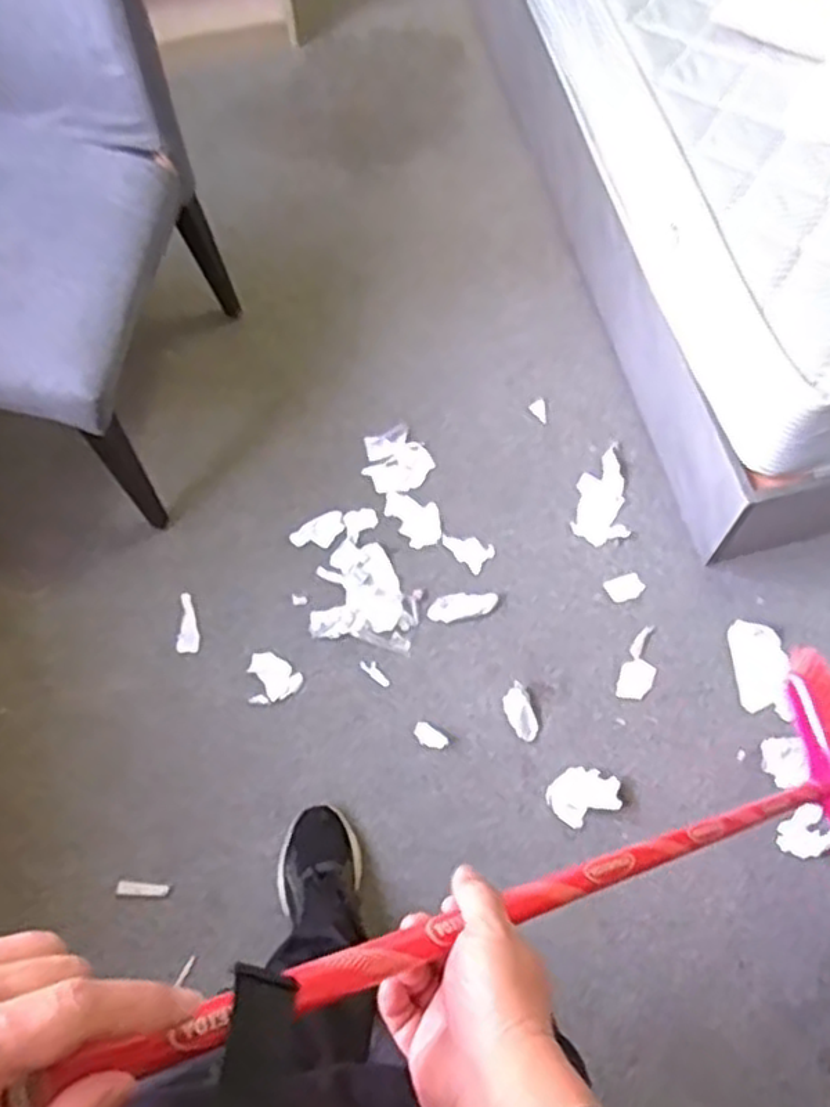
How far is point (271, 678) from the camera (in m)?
1.40
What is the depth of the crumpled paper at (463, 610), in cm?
146.0
